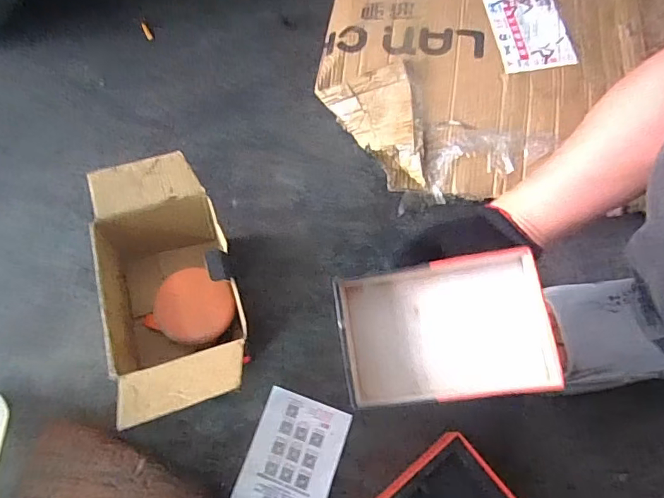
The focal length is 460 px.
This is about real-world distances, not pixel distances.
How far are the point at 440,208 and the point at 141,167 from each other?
40.6cm

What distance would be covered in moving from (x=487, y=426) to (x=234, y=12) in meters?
0.79

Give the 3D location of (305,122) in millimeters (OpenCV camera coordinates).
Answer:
(-44, -206, 753)

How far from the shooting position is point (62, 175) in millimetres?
713

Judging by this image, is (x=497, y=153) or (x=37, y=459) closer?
(x=37, y=459)

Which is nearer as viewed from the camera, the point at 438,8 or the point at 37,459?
the point at 37,459

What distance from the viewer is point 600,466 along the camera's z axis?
1.847ft

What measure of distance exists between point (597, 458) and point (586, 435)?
0.089 ft

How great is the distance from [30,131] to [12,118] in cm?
4.3

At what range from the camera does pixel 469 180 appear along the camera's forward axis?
66.5 centimetres

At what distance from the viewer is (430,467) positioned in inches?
20.13

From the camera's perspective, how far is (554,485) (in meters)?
0.55

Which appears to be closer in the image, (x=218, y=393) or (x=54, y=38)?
(x=218, y=393)

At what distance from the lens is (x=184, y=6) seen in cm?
85.9

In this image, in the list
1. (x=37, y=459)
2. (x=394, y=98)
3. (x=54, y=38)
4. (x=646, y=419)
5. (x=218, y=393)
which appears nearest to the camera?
(x=218, y=393)

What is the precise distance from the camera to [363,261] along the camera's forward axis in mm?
647

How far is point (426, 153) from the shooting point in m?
0.67

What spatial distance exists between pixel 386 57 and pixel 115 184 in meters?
0.44

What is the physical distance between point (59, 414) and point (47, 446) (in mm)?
71

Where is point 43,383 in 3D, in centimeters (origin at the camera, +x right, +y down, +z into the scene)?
(-37.5, 17.5, 58.7)

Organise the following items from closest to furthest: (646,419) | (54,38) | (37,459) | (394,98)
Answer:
(37,459) < (646,419) < (394,98) < (54,38)

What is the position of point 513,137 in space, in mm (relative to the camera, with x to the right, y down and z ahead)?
(257, -158, 672)

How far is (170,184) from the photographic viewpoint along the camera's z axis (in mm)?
554
